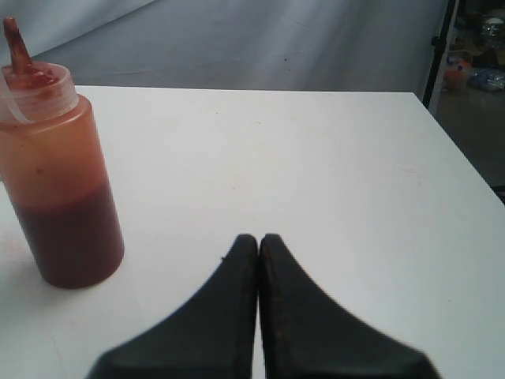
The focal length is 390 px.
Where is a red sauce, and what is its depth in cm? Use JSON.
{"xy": [72, 237], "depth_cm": 31.1}
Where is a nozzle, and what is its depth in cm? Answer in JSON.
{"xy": [12, 35], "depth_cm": 24.4}
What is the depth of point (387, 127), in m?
0.624
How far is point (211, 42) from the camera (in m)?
1.241
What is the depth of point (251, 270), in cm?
9.3
